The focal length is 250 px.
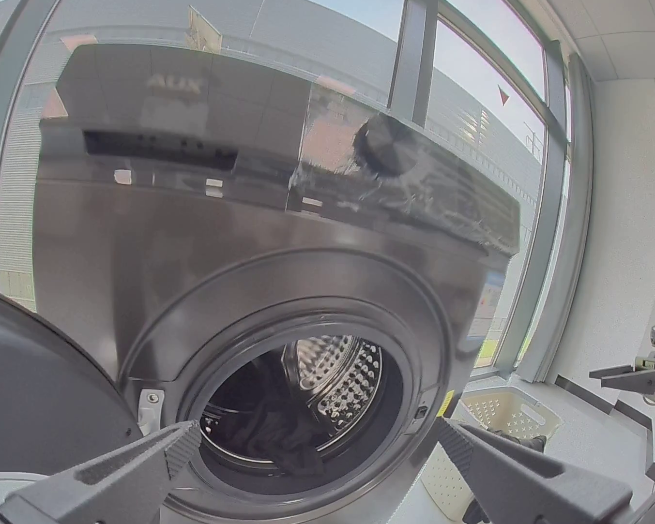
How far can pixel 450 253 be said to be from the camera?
29.2 centimetres

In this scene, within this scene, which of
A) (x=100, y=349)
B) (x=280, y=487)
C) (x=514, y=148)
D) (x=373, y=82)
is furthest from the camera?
(x=514, y=148)

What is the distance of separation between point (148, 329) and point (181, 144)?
15.1 cm

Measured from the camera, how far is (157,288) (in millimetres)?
175

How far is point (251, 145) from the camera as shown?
0.580 feet

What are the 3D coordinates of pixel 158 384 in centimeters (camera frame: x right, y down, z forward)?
(-16.1, 11.2, 19.0)

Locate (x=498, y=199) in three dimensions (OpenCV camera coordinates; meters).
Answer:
(0.244, -0.095, 0.323)

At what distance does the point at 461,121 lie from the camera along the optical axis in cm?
105.0

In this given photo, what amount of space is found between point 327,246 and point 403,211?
0.09 m

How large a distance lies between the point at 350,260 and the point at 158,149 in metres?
0.19

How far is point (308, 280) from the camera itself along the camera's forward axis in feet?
0.76

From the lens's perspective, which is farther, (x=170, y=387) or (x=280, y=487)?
(x=280, y=487)

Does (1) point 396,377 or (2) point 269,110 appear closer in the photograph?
(2) point 269,110

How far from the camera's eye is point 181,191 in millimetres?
170

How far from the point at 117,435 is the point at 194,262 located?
0.15m

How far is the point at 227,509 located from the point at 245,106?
0.48 meters

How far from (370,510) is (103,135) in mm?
707

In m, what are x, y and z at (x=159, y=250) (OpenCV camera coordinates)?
(-0.129, -0.012, 0.172)

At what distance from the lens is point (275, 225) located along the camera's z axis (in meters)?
0.20

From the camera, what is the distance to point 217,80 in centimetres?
16.4

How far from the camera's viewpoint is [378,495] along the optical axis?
0.36m

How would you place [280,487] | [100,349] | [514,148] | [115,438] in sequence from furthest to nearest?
[514,148], [280,487], [100,349], [115,438]
